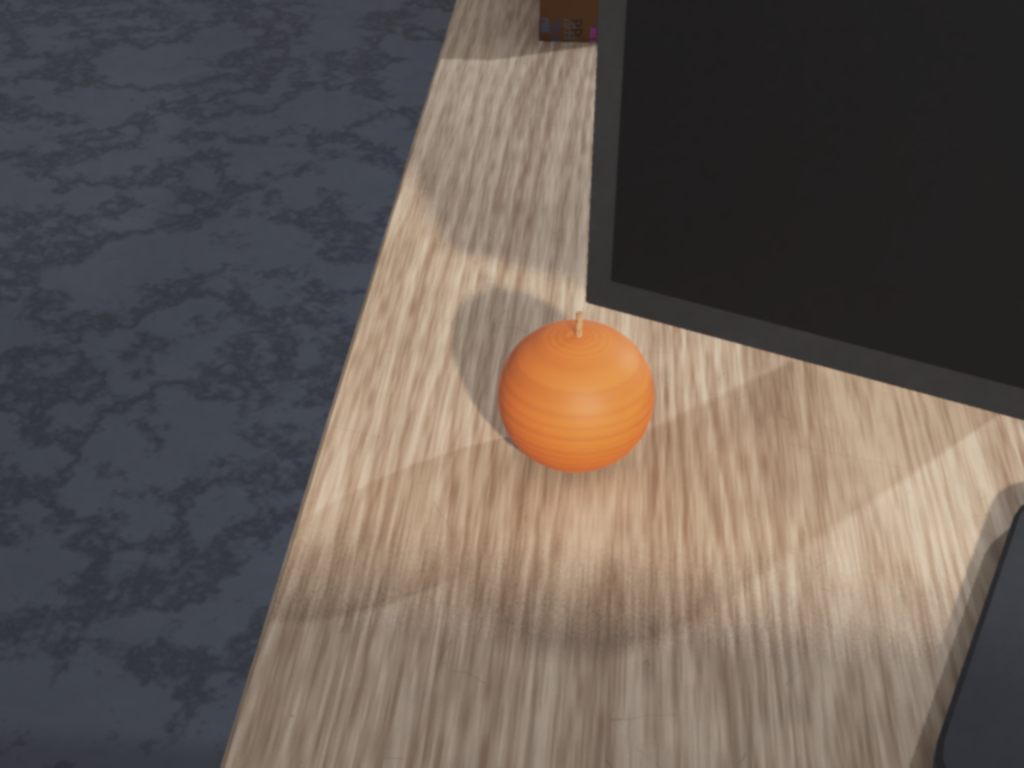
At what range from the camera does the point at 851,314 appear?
458 mm

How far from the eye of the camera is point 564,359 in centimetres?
54.7

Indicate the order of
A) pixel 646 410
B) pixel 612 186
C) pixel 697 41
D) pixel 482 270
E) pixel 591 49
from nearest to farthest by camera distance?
pixel 697 41 < pixel 612 186 < pixel 646 410 < pixel 482 270 < pixel 591 49

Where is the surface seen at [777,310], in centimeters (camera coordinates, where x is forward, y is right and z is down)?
(46.9, 8.3, -2.3)

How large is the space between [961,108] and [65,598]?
4.514ft

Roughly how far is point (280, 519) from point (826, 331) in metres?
1.314

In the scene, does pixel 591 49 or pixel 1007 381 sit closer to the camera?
pixel 1007 381

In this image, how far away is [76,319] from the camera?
2.053m

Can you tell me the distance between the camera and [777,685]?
48.8 centimetres

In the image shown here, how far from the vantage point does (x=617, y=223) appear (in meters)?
0.479

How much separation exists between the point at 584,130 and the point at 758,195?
38.1 centimetres

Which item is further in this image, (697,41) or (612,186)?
(612,186)

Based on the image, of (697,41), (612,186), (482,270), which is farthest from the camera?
(482,270)

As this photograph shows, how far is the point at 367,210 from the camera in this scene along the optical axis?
2.312 metres

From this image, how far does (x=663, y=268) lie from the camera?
480 mm

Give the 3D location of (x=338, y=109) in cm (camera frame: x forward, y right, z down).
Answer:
(260.5, -30.2, -47.8)

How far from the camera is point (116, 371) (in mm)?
1953

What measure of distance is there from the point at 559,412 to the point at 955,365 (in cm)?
14.9

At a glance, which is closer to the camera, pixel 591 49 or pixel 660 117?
pixel 660 117

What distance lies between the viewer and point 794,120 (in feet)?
1.420

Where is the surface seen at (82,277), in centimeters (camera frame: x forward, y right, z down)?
(214.3, -61.5, -15.2)

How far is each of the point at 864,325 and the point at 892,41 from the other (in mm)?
91

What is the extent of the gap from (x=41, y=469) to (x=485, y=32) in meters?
1.063
